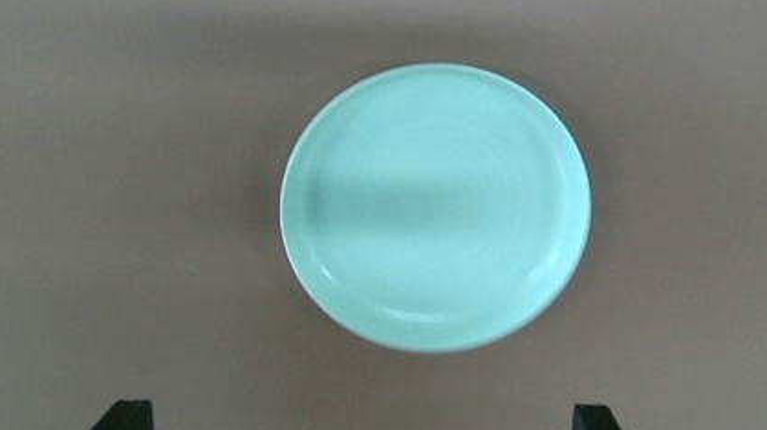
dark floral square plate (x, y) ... Not in view
green plate (x, y) ... 436,205
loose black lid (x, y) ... Not in view
